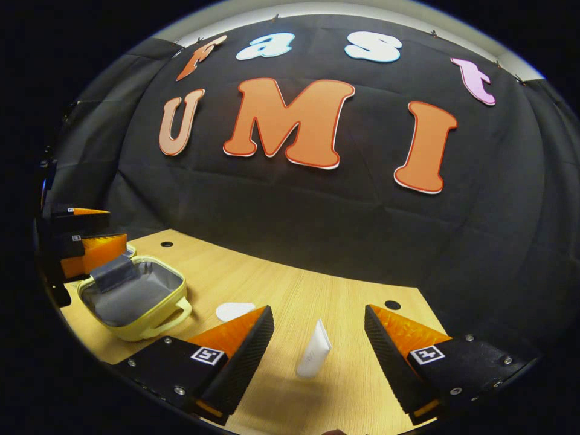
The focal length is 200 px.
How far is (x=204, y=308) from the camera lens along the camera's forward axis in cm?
39.1

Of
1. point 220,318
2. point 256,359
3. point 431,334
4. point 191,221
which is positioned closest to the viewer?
point 431,334

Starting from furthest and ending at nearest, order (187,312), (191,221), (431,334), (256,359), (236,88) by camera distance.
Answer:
1. (191,221)
2. (236,88)
3. (187,312)
4. (256,359)
5. (431,334)

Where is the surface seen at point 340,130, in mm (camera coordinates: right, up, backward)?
(130, 274, -473)

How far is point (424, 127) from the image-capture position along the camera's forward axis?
1.325ft

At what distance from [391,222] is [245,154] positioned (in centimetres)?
49.6

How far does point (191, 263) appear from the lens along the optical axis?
0.577 m

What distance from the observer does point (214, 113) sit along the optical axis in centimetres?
55.9

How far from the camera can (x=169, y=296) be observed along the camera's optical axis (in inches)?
12.27

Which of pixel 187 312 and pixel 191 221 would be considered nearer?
pixel 187 312

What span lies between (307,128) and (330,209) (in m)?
0.271

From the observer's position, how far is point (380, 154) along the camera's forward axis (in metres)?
0.465

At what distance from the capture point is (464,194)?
0.415 metres

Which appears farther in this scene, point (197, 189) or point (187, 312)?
point (197, 189)

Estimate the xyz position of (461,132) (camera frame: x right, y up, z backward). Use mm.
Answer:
(511, 312, -366)

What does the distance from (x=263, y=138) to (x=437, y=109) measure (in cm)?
55.2

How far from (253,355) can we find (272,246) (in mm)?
563

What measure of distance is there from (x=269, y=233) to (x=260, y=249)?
0.276 feet

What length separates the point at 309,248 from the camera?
61.5 cm

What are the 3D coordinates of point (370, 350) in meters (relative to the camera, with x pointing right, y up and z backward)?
(0.161, -0.331, -0.301)

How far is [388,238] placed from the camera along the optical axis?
529 mm

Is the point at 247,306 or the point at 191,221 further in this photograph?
the point at 191,221

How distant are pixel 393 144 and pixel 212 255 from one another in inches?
28.10
